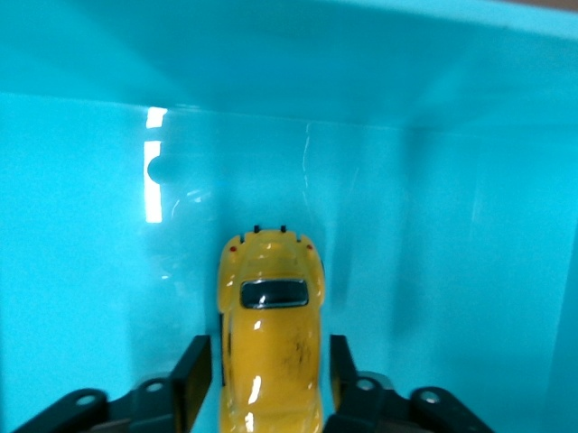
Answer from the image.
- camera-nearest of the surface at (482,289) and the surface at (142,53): The surface at (142,53).
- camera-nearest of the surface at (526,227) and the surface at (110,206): The surface at (110,206).
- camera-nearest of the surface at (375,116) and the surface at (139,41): The surface at (139,41).
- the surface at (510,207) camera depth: 179 mm.
